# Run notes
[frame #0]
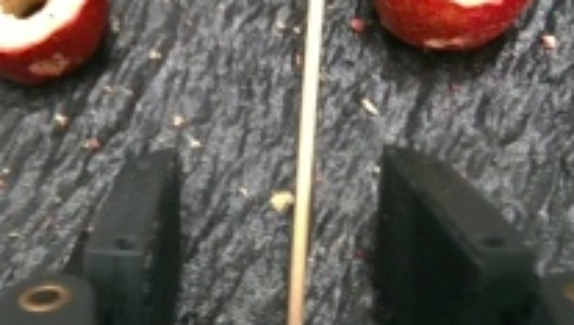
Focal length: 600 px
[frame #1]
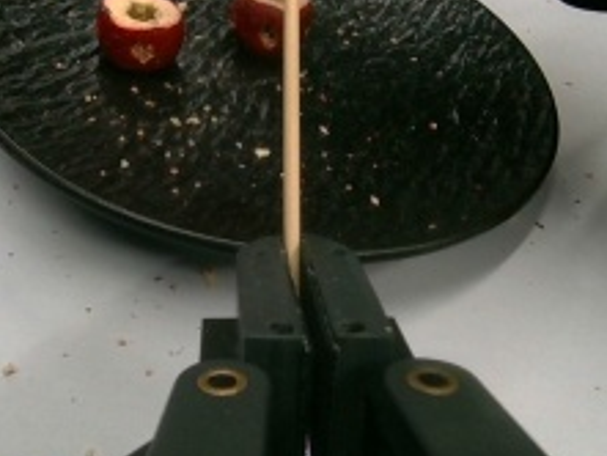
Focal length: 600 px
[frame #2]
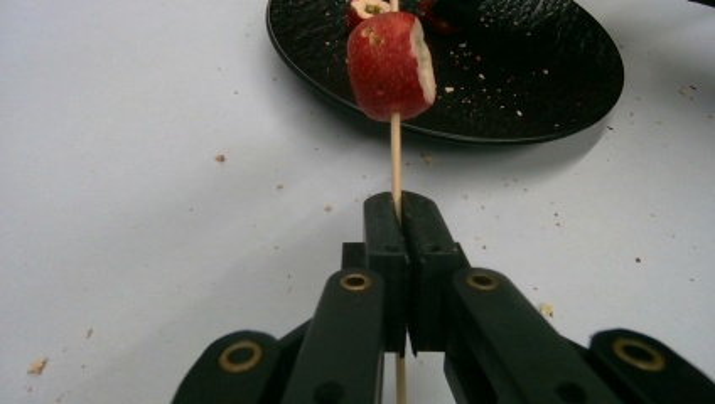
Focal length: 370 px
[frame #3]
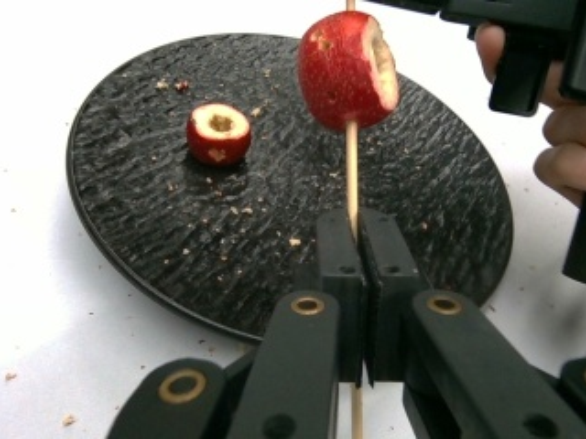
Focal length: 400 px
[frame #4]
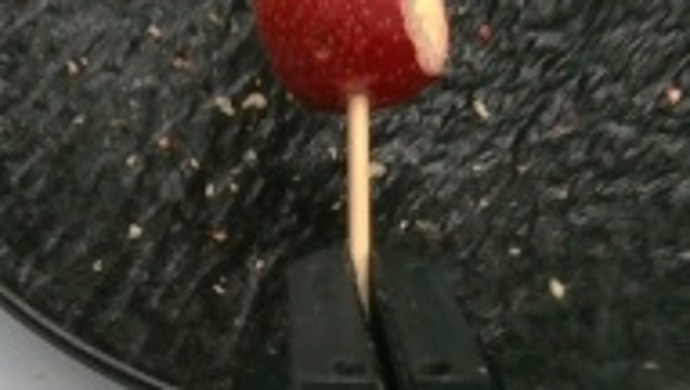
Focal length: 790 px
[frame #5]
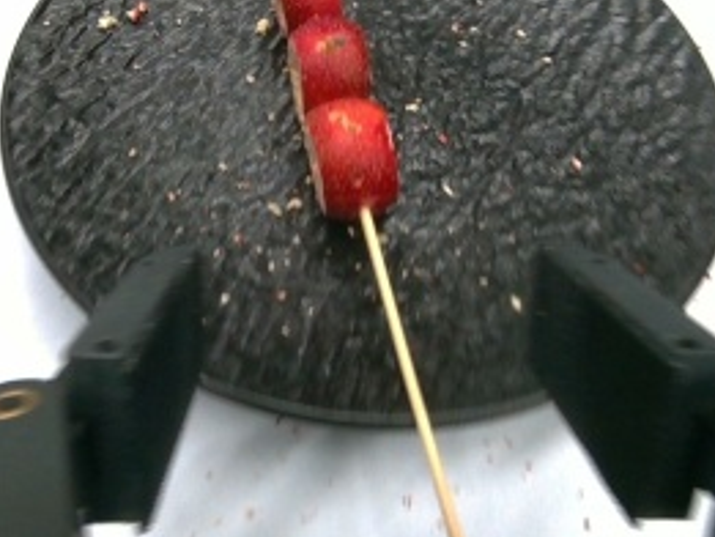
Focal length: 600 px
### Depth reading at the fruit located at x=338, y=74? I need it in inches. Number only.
6.1

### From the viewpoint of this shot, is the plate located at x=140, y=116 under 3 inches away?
No.

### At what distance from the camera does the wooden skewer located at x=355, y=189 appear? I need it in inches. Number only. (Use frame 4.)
4.1

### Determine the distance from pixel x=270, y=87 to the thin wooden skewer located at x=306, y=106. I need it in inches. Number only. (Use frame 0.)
0.3

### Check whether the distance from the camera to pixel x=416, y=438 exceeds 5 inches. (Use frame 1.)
No.

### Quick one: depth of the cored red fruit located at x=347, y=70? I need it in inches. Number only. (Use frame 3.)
3.4

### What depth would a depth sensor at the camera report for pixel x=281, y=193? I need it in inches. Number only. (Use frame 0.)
4.8

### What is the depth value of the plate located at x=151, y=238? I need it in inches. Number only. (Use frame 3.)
5.8

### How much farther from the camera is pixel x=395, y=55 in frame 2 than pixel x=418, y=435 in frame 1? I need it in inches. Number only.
0.9

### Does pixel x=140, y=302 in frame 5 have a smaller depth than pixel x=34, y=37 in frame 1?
Yes.

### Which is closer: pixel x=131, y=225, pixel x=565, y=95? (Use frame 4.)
pixel x=131, y=225

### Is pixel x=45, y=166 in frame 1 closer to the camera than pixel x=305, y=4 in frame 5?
Yes.

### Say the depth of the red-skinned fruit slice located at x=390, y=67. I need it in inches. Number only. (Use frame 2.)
3.3

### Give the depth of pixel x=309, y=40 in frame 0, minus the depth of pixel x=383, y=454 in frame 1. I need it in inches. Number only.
2.3

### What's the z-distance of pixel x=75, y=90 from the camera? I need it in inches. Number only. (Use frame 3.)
8.6

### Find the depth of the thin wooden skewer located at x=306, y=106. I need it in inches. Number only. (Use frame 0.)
5.0

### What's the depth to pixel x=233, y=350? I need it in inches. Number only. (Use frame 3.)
5.7

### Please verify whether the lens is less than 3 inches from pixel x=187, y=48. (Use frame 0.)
No.

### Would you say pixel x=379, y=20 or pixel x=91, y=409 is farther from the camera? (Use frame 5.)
pixel x=379, y=20

